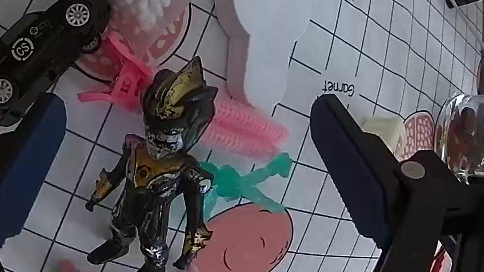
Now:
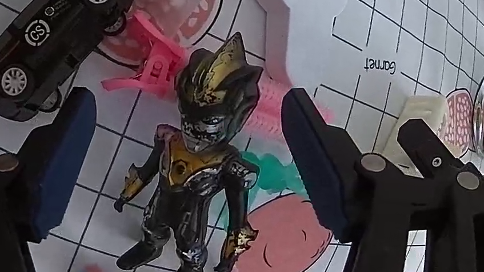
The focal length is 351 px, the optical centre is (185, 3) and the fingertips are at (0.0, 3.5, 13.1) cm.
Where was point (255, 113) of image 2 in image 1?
[212, 127]
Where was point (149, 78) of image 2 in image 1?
[119, 92]
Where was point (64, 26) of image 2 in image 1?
[46, 45]
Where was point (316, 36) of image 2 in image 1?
[276, 59]
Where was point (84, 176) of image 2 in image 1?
[58, 179]
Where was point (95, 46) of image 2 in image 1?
[73, 62]
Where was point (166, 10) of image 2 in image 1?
[137, 33]
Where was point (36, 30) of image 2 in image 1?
[21, 47]
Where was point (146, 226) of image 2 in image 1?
[113, 224]
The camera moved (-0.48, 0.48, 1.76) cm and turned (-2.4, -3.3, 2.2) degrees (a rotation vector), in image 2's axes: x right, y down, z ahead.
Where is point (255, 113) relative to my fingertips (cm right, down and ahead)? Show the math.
Same point in image 1: (212, 127)
Lens distortion: small
With the camera's turn undone = (212, 127) rotated by (2.4, 3.3, -2.2) degrees = (236, 110)
Disparity in x = 236 - 255 = -19 px
Pixels from centre = 236 - 185 = 51 px
Depth = (focal length * move right - pixels from centre * move ahead) / disparity = (351 * (-0.48) - 51 * 1.76) / (-19) = (-168.48 - 89.76) / (-19) = -258.24 / (-19) = 13.6 cm
Right of the camera: about 2.8 cm
Down from the camera: about 4.5 cm
Offset = (right, down, depth) - fingertips = (2.8, 4.5, 13.6) - (0.0, 3.5, 13.1) = (2.8, 1.0, 0.5) cm
If I closed now, would that point be between the fingertips? maybe
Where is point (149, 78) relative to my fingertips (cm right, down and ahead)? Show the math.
Same point in image 1: (119, 92)
Lens distortion: small
With the camera's turn undone = (119, 92) rotated by (2.4, 3.3, -2.2) degrees = (143, 78)
Disparity in x = 143 - 149 = -6 px, too small to triangulate
Depth: about 13.2 cm
Right of the camera = (x - centre x) * depth / focal length = (149 - 185) * 13.2 / 351 = -1.4 cm
Down from the camera = (y - centre y) * depth / focal length = (78 - 3) * 13.2 / 351 = 2.8 cm
Offset = (right, down, depth) - fingertips = (-1.4, 2.8, 13.2) - (0.0, 3.5, 13.1) = (-1.4, -0.7, 0.1) cm
If I closed now, would that point be between the fingertips? yes
